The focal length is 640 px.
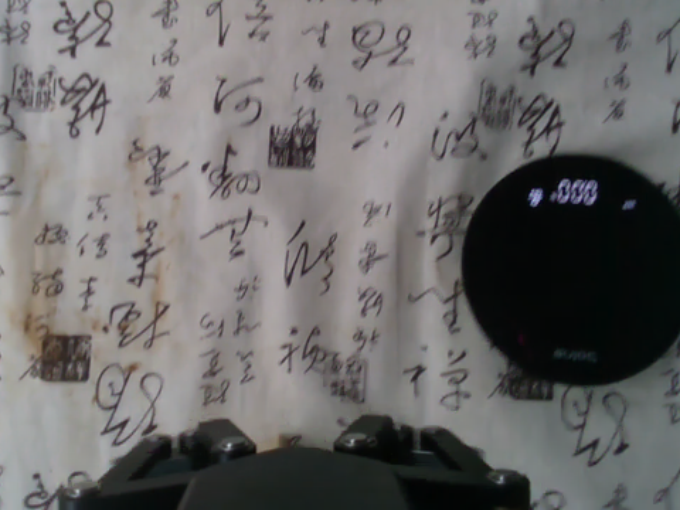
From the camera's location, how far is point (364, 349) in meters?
0.41

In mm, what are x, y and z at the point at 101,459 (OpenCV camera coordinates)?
(-151, 130, 401)

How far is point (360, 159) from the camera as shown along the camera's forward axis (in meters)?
0.42

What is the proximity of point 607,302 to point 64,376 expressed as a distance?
0.35m

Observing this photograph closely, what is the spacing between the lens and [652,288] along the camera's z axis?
1.364ft

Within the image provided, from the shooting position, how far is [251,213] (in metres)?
0.42

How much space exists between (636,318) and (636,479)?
0.343 ft

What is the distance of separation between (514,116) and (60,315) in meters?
0.33

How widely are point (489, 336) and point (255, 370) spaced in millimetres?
149

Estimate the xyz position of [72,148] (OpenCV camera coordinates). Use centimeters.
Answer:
(-17.5, -7.0, 41.2)

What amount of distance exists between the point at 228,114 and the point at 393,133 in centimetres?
11.0

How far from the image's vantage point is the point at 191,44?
1.382 feet

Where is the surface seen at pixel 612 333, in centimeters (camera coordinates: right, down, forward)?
(17.0, 4.9, 41.1)

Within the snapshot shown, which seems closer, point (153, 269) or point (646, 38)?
point (153, 269)

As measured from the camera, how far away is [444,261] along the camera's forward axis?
1.393 feet

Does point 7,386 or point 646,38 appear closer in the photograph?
point 7,386

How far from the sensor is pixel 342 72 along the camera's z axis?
428 mm

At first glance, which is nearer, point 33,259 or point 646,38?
point 33,259

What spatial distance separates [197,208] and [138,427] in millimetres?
145

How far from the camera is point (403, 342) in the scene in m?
0.42

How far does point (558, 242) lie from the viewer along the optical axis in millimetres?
412
